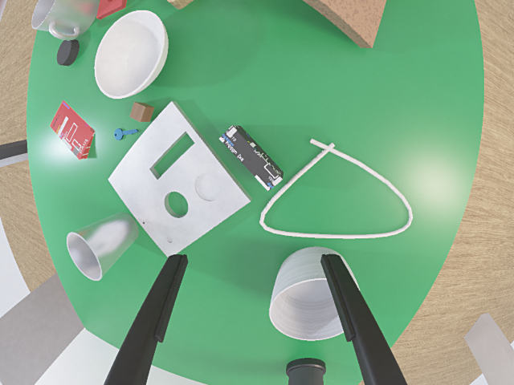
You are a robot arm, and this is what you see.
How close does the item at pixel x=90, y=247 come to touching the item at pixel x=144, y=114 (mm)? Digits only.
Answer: 155
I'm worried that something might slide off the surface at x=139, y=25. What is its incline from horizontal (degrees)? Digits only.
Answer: 57
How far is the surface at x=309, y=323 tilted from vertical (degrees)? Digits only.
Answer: 3
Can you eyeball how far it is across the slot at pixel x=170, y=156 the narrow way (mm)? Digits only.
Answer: 20
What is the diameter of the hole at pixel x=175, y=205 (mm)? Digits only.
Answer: 39
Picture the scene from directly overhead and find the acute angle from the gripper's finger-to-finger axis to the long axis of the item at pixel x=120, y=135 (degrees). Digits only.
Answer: 11
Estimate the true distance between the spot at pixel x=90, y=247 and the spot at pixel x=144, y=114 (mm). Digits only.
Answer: 188
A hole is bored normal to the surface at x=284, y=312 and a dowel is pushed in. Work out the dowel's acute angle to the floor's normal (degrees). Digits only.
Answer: 86
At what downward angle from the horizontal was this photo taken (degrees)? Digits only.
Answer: 71
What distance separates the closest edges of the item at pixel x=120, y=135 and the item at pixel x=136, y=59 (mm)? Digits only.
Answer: 54
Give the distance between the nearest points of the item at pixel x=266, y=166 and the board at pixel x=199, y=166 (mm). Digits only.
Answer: 26
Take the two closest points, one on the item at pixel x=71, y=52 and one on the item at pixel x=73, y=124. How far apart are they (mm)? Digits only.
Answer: 68
